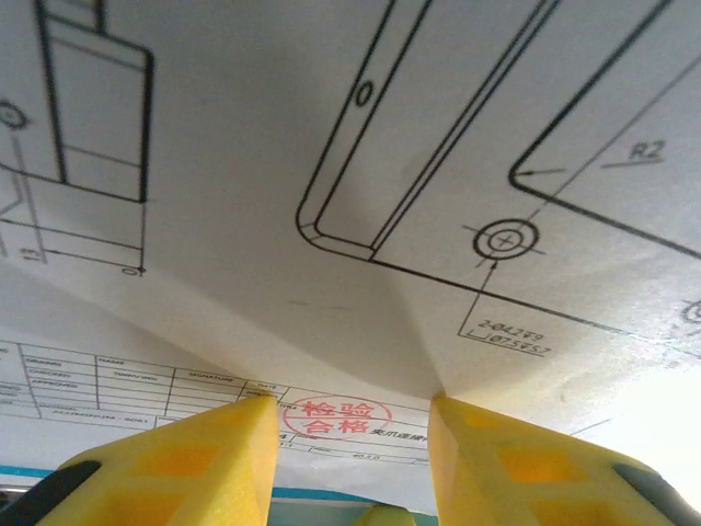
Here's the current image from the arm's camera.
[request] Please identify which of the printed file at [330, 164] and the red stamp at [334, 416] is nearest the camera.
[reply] printed file
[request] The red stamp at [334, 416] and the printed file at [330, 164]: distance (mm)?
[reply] 66
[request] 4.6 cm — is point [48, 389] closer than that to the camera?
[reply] No
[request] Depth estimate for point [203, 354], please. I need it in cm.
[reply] 7.5
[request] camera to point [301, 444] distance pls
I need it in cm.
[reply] 10.8
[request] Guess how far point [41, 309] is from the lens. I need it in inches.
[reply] 2.6
